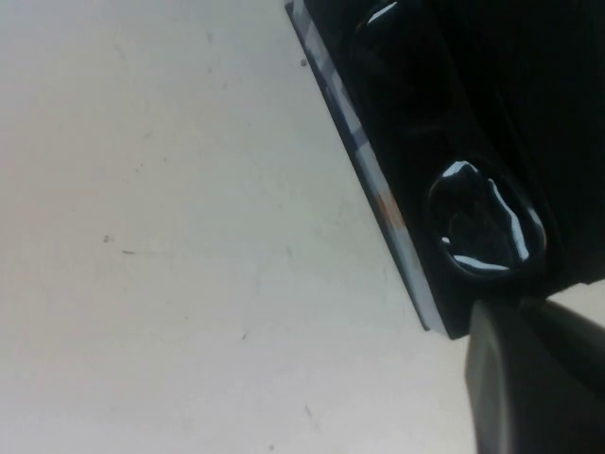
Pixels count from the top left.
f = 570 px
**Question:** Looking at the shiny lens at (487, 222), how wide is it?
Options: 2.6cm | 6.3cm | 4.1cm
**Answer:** 4.1cm

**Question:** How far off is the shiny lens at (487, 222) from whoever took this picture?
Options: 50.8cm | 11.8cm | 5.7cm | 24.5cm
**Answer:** 24.5cm

